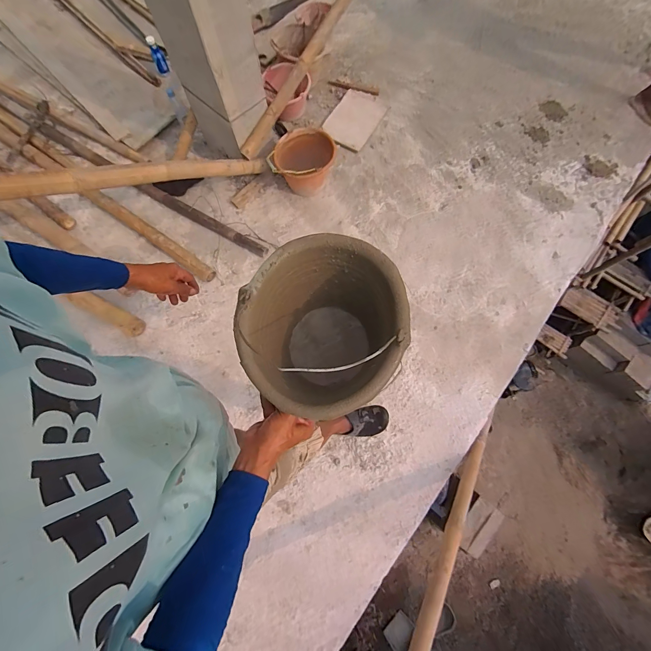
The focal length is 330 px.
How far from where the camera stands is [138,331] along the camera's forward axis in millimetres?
1354

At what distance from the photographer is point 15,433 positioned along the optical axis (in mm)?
194

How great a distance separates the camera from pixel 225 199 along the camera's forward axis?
1.577 m

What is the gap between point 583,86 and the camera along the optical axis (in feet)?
5.765

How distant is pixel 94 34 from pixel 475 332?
8.390ft

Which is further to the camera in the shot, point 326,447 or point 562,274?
point 562,274

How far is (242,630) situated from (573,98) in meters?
2.841

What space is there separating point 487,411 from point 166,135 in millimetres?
1964

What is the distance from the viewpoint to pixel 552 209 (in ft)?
5.195

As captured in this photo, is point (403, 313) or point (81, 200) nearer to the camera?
point (403, 313)

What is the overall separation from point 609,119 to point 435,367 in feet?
5.355

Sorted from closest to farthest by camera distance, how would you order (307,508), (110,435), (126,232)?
1. (110,435)
2. (307,508)
3. (126,232)

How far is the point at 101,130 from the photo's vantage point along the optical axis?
5.313 ft

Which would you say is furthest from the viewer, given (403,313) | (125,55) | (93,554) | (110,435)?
(125,55)

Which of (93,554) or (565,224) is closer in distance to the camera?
(93,554)

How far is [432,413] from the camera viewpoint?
4.380 feet

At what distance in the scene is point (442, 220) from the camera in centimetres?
154.8

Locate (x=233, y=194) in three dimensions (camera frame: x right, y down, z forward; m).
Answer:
(-0.449, -0.635, 1.584)

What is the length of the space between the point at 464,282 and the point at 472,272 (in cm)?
6.7

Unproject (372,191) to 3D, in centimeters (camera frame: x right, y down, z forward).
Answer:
(22.9, -65.3, 159.4)

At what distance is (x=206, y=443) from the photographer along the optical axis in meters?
0.441

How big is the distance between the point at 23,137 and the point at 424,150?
6.436 ft

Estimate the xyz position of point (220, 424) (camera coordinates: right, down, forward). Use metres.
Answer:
(-0.171, 0.161, 0.530)
